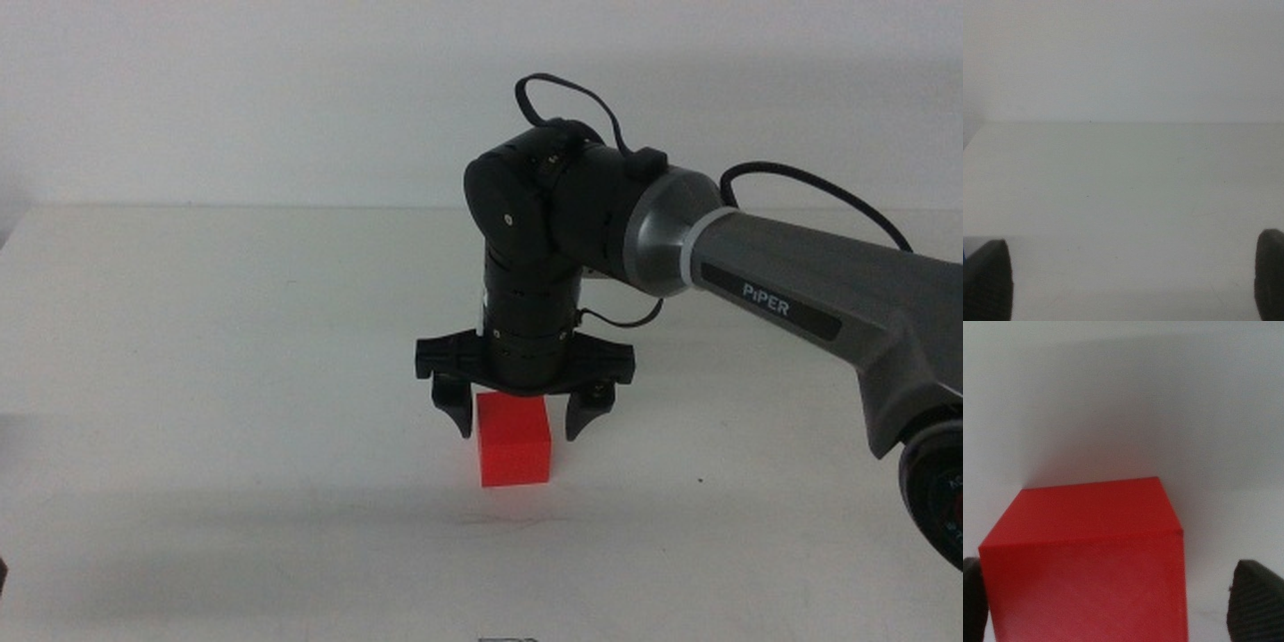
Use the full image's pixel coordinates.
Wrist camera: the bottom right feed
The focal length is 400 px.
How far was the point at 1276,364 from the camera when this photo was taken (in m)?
0.14

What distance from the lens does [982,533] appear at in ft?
0.48

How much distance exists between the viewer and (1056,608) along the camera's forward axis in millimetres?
104

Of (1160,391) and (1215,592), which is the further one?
(1215,592)

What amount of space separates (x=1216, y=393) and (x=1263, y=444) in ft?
0.08

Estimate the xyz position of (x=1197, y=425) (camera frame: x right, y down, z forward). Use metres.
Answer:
(0.025, -0.019, 0.139)

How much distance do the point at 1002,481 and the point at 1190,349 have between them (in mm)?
77

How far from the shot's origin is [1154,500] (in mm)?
122

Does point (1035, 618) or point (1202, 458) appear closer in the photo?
point (1035, 618)

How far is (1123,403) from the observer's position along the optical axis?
0.14 meters

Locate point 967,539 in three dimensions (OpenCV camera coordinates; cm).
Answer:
(-5.8, 2.2, 14.6)

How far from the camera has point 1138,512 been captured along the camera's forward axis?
0.373 feet

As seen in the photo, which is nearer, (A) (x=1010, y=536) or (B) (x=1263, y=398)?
(A) (x=1010, y=536)

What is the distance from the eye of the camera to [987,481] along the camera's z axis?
0.14m

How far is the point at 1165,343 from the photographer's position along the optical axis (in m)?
0.13

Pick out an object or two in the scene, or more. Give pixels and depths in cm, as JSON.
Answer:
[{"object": "red cube", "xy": [1085, 562], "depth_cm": 10.1}]

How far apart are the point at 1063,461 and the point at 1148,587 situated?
0.06 metres
